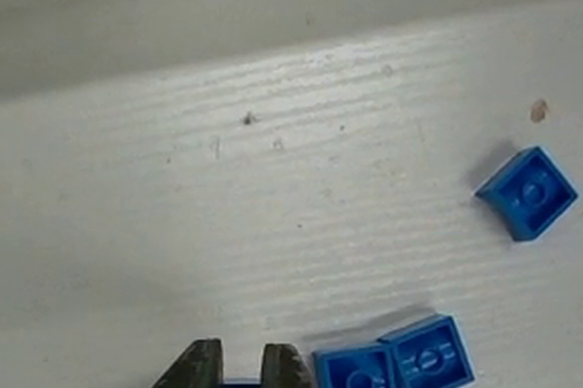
[request] In the camera's image, would moving the small blue lego at [529, 191] straight to the right head it toward the small blue brick at [354, 378]?
a. yes
b. no
[reply] b
[request] If this picture were rotated 90 degrees counterclockwise, which of the small blue brick at [354, 378] or the small blue lego at [529, 191] would be further left?
a. the small blue brick
b. the small blue lego
[reply] b
[request] If you extend the line from the small blue lego at [529, 191] through the small blue brick at [354, 378] beyond the small blue brick at [354, 378], does it keep heading left or right horizontally?
a. right
b. left
[reply] b
